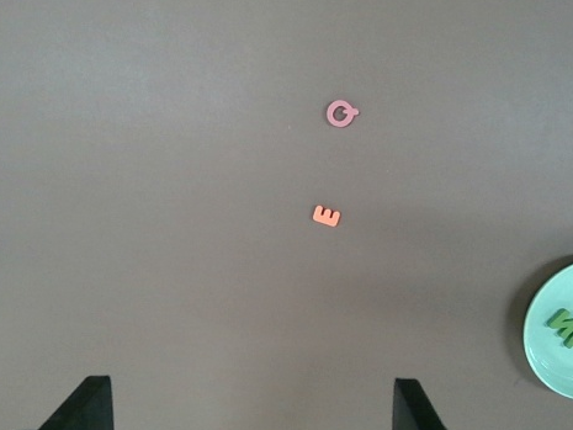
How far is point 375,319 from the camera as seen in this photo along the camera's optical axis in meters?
0.64

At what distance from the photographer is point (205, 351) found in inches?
25.79

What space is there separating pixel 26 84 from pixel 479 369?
2.325ft

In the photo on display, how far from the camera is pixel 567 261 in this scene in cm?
62.9

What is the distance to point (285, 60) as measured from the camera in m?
0.59

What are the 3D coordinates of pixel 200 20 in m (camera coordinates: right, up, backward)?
(-0.106, 0.239, -0.589)

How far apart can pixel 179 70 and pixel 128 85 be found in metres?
0.07

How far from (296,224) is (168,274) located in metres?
0.18

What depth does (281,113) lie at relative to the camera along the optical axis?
0.60 meters

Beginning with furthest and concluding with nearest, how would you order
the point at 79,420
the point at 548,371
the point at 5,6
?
the point at 548,371, the point at 5,6, the point at 79,420

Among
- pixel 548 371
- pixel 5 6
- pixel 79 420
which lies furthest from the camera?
pixel 548 371

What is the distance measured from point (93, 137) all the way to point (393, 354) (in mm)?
493

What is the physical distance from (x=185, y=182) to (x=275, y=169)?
11.8 cm

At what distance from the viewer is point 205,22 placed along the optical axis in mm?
590

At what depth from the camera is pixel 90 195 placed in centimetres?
62.4

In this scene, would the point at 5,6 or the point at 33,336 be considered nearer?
the point at 5,6

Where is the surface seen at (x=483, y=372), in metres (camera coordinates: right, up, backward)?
(0.272, -0.218, -0.654)

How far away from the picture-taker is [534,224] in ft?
2.04

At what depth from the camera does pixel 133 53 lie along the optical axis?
1.957ft

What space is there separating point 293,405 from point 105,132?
45.0 cm

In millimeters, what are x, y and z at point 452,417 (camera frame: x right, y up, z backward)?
(234, -284, -664)

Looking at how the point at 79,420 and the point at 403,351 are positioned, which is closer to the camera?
the point at 79,420

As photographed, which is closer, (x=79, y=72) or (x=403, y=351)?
(x=79, y=72)
